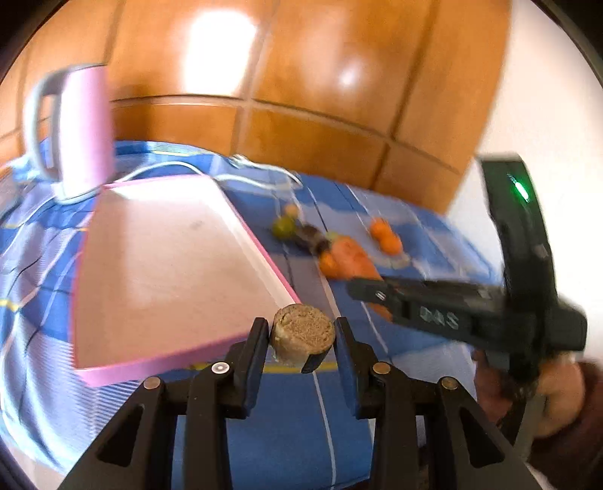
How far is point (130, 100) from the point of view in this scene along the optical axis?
0.326 meters

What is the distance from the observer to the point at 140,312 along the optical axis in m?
0.167

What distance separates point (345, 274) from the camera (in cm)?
26.7

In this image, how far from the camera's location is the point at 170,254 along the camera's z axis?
0.233m

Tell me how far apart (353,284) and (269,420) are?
121 millimetres

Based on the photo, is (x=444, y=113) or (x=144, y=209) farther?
(x=444, y=113)

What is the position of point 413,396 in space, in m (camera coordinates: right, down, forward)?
(0.039, 0.046, 0.062)

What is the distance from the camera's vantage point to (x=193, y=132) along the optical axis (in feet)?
1.421

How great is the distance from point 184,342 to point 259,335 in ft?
0.340

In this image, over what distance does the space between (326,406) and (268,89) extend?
56.4 cm

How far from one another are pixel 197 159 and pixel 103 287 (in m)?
0.378

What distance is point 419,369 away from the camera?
0.197 m

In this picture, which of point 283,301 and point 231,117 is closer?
point 283,301

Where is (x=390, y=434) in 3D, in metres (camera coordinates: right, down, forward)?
(0.024, 0.045, 0.044)

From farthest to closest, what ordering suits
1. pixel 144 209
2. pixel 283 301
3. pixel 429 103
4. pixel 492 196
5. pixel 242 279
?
pixel 429 103 > pixel 144 209 > pixel 242 279 > pixel 283 301 > pixel 492 196

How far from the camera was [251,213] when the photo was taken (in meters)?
0.347

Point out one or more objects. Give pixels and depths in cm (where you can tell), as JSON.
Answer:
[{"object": "pink tray", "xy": [158, 263], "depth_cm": 21.7}, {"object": "short brown chunk", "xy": [303, 334], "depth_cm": 10.9}, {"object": "pink kettle", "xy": [85, 127]}]

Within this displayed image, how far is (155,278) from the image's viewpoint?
200 mm
